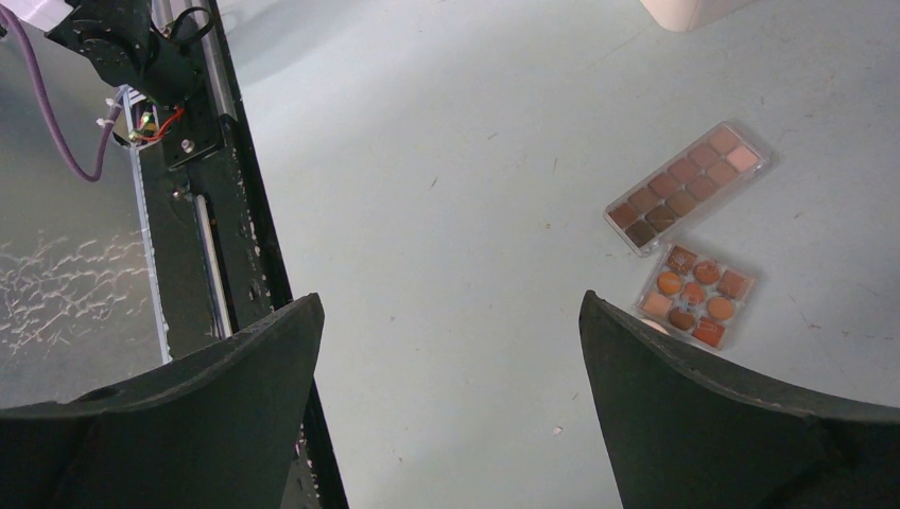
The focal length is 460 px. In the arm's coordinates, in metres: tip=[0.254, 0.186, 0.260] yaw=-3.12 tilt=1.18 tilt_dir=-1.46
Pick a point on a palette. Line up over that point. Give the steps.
Palette: at (720, 163)
Where the gripper would land: (512, 353)
Offset right in the image ≈ 0.181 m
Offset up in the image ≈ 0.153 m
Image right, in the arm's axes = (cos(yaw), sin(yaw)) = (cos(-3.12), sin(-3.12)) = (-1.000, -0.022)
Image up, in the arm's axes = (-sin(yaw), cos(yaw)) = (0.022, -1.000)
Move = offset right · image right + offset up · image up = 0.181 · (-1.000, -0.022) + 0.153 · (0.022, -1.000) = (-0.178, -0.157) m
New position = tip + move = (0.254, 0.186) + (-0.178, -0.157) = (0.076, 0.029) m
Distance to move = √((-0.178)² + (-0.157)²) = 0.237 m
Lined up before the move (within 0.02 m)? 0.237 ≥ 0.02, so no
